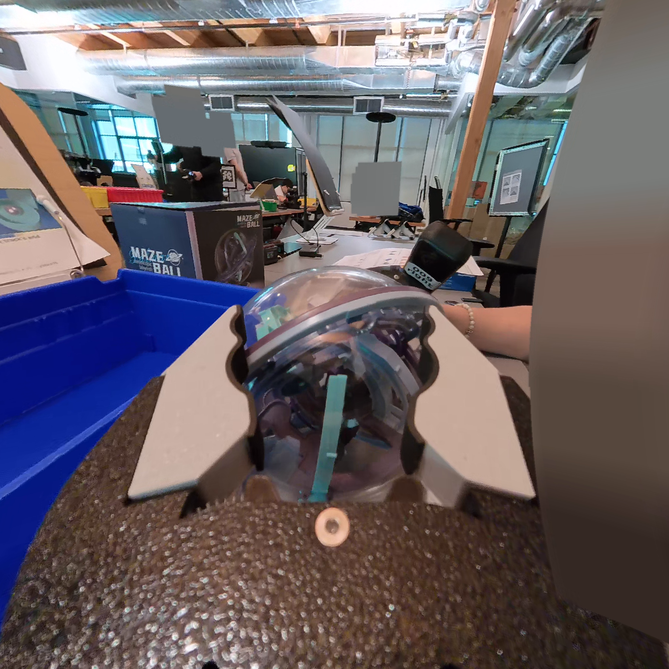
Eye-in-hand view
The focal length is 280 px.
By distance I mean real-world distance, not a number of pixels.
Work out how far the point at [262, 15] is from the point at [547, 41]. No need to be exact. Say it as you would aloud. Ten feet
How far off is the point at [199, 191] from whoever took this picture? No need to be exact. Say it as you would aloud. Eleven feet
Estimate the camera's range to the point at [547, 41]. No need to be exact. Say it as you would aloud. Ten feet
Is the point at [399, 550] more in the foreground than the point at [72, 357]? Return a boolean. True
